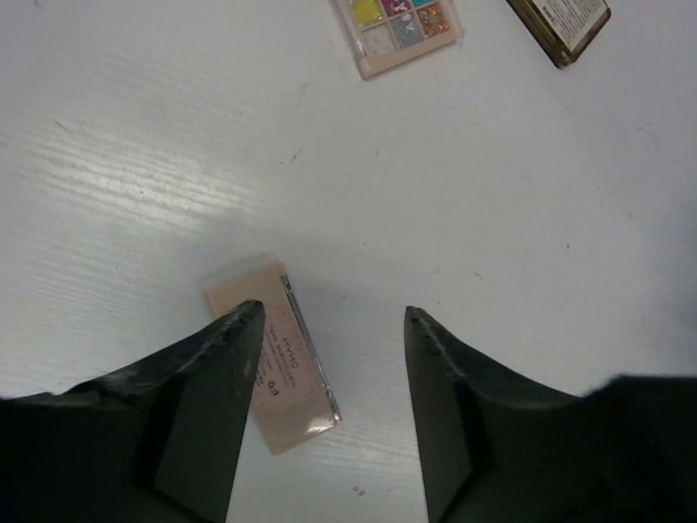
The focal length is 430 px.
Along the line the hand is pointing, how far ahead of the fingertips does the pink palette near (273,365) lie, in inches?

approximately 1.1 in

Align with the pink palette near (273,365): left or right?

left

